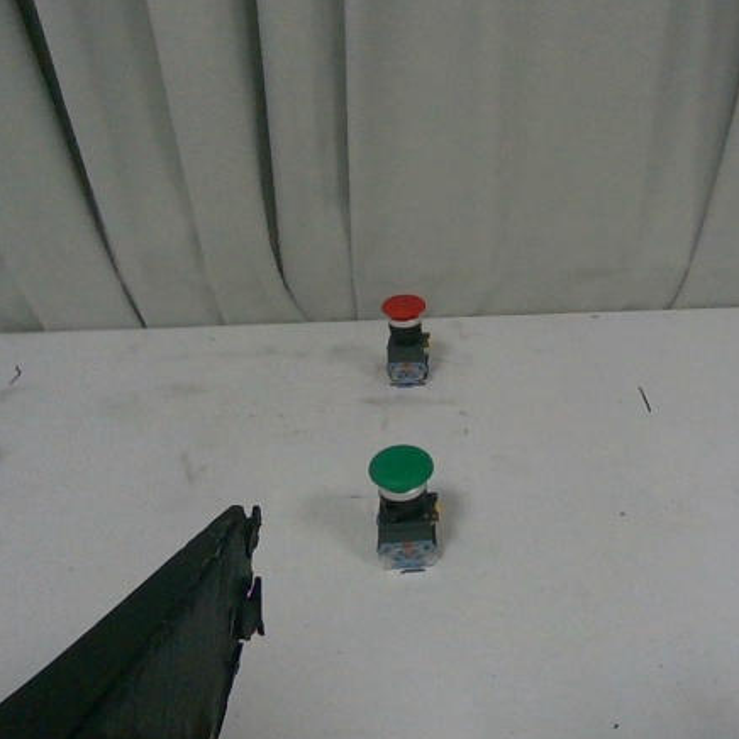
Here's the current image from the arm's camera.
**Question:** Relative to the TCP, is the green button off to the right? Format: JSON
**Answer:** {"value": false}

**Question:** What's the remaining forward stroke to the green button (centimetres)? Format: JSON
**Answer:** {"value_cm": 23.3}

